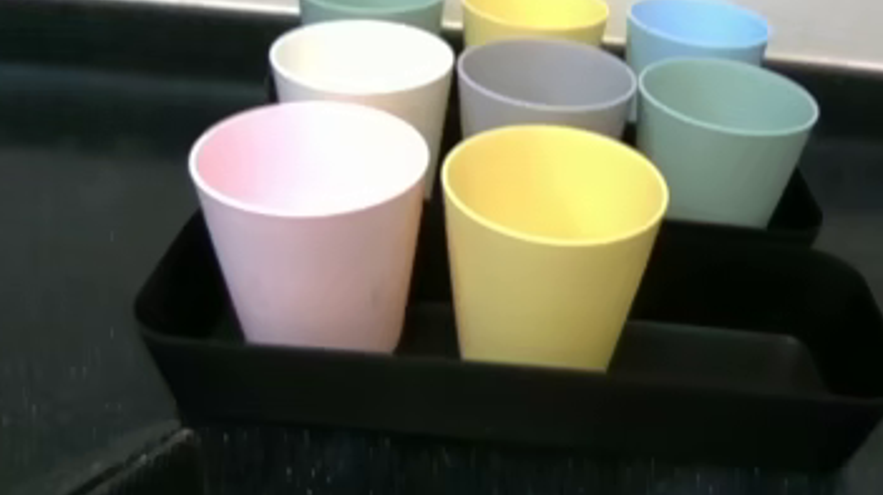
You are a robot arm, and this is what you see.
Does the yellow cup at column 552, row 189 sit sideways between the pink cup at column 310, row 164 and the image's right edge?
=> yes
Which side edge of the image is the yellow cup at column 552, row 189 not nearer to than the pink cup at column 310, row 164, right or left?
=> left
